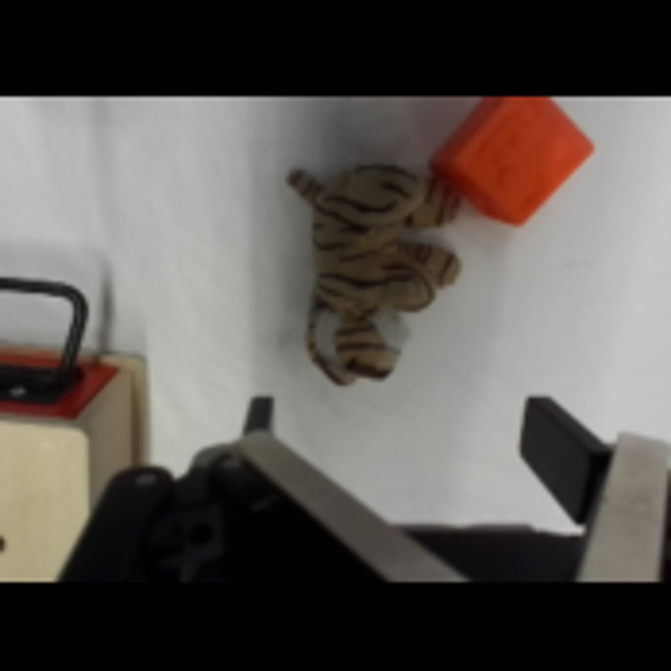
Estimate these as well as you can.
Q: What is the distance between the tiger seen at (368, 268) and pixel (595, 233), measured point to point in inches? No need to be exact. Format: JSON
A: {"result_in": 7}
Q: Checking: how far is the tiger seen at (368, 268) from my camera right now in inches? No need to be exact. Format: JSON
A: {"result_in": 10}
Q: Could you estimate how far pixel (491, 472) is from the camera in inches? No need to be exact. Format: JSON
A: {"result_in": 15}
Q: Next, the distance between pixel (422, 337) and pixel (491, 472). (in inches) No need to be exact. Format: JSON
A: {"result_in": 5}
